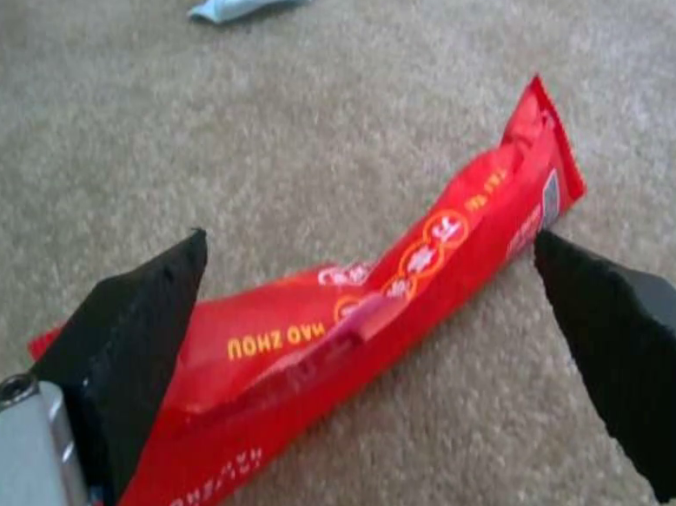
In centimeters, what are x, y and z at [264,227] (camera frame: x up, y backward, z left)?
(1.0, -21.8, 3.8)

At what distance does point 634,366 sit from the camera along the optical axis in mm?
88

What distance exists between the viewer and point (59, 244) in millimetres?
212

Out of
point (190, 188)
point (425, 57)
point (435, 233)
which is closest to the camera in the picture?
point (435, 233)

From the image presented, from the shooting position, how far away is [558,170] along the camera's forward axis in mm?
200

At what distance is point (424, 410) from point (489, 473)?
0.092ft

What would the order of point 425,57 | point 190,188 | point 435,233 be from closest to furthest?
1. point 435,233
2. point 190,188
3. point 425,57

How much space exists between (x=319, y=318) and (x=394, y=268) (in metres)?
0.033

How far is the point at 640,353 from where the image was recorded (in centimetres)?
8.6

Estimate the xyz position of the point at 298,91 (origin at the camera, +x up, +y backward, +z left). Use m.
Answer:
(0.086, -0.300, 0.028)

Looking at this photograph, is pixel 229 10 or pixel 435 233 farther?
pixel 229 10

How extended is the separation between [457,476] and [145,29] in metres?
0.366

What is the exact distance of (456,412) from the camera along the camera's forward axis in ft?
0.532

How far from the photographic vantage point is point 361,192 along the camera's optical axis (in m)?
0.234

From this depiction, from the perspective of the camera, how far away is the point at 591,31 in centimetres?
36.2

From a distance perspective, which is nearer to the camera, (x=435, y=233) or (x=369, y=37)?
(x=435, y=233)

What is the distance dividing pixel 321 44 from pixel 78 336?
11.84 inches

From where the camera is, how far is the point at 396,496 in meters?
0.145

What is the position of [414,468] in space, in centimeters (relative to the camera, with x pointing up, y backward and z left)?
(-5.8, -15.0, -2.7)

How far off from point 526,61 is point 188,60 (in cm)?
26.5

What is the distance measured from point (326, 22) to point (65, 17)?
23.7cm

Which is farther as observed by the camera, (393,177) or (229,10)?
(229,10)

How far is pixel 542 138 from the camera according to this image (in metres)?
0.194
